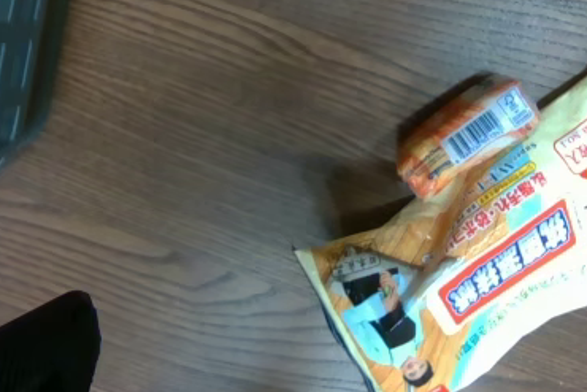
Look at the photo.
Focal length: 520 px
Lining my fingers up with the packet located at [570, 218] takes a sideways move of 0.12 metres right.
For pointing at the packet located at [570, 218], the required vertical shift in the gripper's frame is down.
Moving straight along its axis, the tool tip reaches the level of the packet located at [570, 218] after 0.16 metres.
